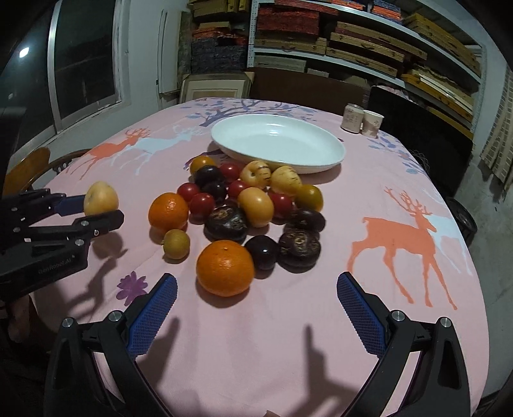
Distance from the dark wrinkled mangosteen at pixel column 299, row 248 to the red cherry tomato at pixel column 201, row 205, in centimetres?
11.1 cm
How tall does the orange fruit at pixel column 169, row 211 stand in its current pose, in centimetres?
3.4 cm
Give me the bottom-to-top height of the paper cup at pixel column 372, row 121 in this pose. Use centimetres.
7.8 cm
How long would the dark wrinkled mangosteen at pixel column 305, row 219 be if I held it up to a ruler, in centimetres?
3.8 cm
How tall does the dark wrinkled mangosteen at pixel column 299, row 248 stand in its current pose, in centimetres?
2.0 cm
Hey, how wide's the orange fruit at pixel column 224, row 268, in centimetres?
4.5 cm
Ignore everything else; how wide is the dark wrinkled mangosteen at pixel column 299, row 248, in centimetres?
4.0 cm
